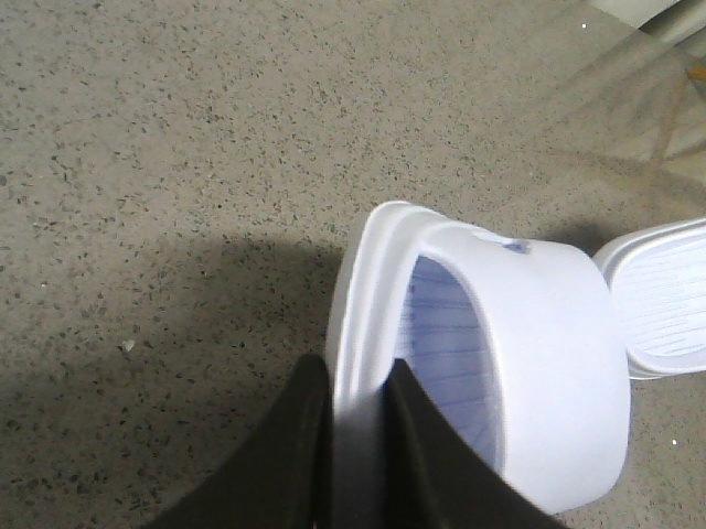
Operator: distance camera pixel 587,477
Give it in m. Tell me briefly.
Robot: That's 0.162 metres.
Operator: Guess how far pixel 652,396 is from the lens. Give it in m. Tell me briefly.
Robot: It's about 0.420 metres away.
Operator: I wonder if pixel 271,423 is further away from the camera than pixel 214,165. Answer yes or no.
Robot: No.
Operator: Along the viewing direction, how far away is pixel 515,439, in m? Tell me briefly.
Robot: 0.141 metres.
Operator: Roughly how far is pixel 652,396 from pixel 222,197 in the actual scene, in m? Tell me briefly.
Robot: About 0.361 metres.
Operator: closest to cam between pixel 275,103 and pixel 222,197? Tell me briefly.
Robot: Pixel 222,197 is closer to the camera.
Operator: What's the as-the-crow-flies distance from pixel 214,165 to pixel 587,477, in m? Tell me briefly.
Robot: That's roughly 0.196 metres.
